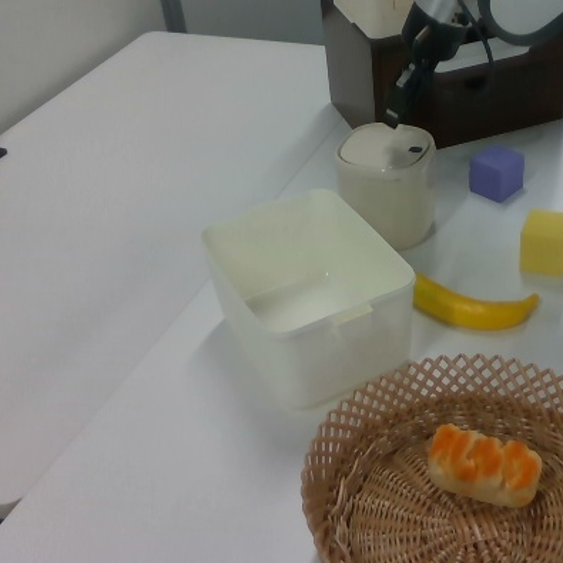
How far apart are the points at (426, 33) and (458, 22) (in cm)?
4.2
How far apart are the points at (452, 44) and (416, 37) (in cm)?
4.4
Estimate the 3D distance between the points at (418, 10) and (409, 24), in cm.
2.1
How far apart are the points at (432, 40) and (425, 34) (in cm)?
1.1
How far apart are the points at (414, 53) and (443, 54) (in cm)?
3.7
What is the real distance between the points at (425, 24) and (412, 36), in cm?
2.5
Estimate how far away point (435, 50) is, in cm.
105.4
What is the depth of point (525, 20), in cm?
88.8
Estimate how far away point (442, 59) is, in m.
1.065
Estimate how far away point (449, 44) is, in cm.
105.2
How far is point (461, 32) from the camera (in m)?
1.043
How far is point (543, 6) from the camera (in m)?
0.876
